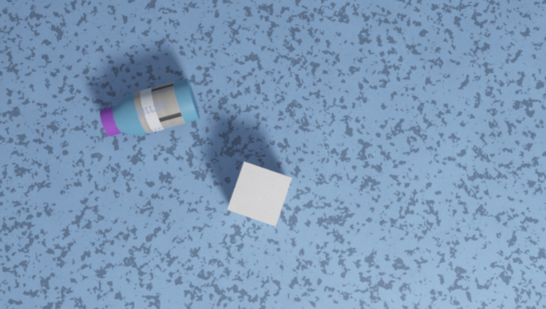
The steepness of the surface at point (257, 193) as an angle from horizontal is 0 deg.
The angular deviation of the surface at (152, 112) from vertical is 67 deg.
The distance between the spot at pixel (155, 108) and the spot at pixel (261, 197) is 141 mm.
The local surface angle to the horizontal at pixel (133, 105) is 7 deg.
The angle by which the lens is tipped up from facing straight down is 8 deg.
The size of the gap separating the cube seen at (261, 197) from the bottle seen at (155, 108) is 70 mm.
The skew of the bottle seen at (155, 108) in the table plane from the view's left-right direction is 16 deg.
